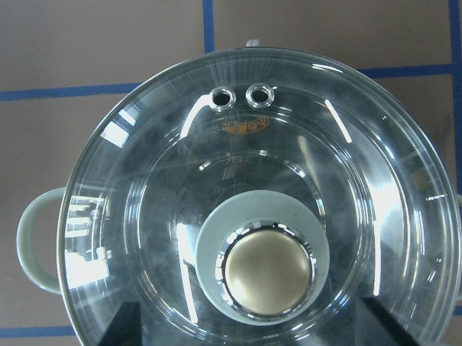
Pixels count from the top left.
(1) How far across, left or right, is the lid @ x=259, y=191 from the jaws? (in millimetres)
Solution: 8 millimeters right
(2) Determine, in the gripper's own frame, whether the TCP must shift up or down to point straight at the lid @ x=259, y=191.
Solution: up
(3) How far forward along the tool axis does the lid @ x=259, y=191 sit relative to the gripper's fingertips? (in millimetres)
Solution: 20 millimeters
